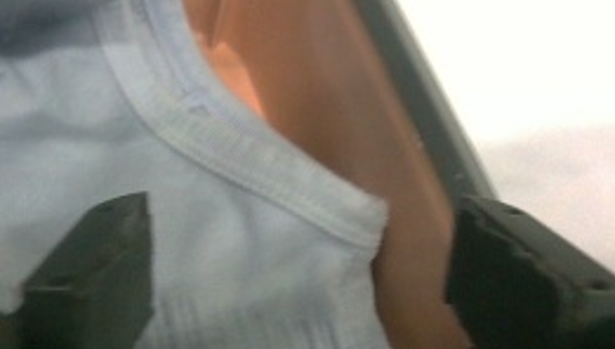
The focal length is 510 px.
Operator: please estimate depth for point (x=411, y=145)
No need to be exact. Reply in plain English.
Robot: Depth: 14 cm.
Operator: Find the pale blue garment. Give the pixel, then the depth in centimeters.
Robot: (x=109, y=168), 14 cm
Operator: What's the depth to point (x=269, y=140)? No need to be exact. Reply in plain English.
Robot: Roughly 14 cm from the viewpoint.
